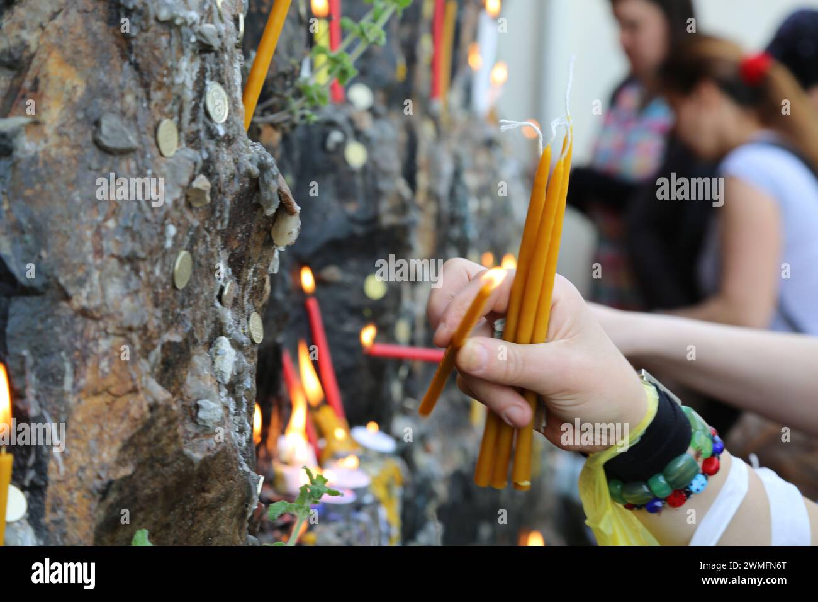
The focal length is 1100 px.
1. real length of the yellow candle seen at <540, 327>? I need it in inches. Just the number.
7.0
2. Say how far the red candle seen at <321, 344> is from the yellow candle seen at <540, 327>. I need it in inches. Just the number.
14.8
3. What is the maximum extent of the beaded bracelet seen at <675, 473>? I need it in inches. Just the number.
2.5
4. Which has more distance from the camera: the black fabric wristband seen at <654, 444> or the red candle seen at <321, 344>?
red candle
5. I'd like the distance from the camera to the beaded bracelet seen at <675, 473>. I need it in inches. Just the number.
23.1
